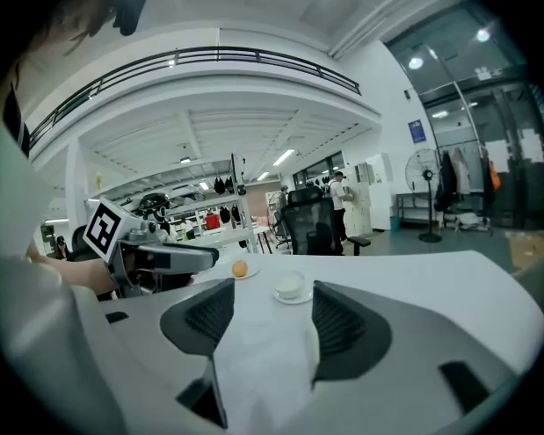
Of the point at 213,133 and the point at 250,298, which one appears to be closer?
the point at 250,298

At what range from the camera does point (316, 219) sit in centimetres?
119.7

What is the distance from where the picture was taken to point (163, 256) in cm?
12.4

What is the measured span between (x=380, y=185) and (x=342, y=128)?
5.910 ft

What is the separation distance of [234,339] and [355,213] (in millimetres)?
3566

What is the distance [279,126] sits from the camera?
2488 millimetres

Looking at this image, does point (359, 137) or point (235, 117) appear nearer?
point (235, 117)

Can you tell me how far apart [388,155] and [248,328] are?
366.7cm

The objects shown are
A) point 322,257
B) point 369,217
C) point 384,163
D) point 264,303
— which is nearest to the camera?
point 264,303

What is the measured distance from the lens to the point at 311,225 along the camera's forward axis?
3.932 feet

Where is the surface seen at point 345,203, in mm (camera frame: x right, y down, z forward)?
(1967, -377, 3266)

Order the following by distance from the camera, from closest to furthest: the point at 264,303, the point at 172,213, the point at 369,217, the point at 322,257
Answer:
the point at 264,303 → the point at 322,257 → the point at 172,213 → the point at 369,217

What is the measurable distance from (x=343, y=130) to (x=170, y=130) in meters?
3.97

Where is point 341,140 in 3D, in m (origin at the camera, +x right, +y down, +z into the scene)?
(1.968, -2.199, 3.209)

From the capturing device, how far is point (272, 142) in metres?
3.25

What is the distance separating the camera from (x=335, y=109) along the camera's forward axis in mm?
1690

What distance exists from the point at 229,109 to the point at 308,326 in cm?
251.8

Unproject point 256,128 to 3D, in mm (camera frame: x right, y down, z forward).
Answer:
(-325, -1831, 2432)

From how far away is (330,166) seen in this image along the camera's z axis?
429.9cm

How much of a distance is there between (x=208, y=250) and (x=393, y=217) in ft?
10.39

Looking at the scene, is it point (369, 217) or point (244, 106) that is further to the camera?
point (369, 217)

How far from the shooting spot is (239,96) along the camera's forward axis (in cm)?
121.8

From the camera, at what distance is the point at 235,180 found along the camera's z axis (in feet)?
4.21
